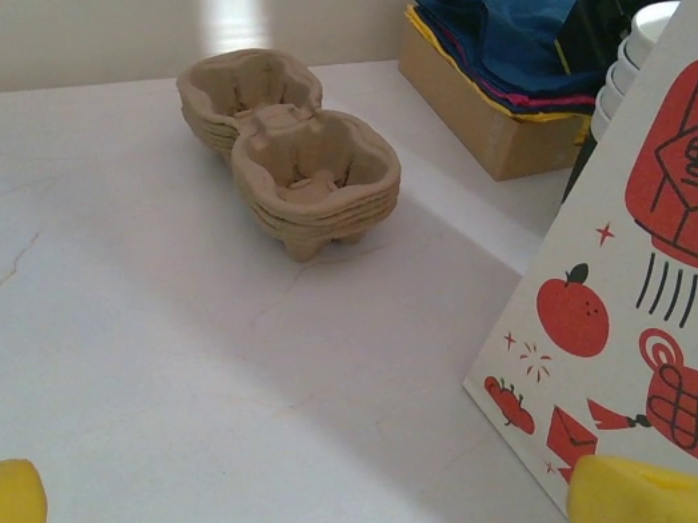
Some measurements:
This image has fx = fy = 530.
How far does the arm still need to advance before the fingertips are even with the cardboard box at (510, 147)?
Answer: Roughly 14.4 in
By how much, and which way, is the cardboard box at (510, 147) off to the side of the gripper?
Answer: Right 6.7 in
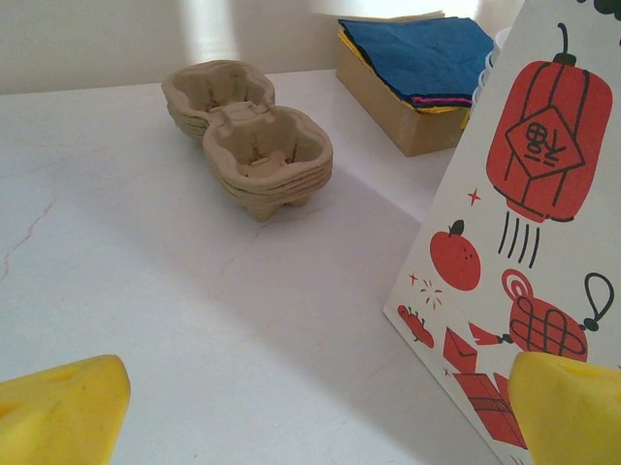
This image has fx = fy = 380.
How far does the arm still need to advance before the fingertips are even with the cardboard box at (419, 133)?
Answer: Roughly 14.3 in
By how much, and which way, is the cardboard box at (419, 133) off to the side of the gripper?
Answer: Right 4.6 in
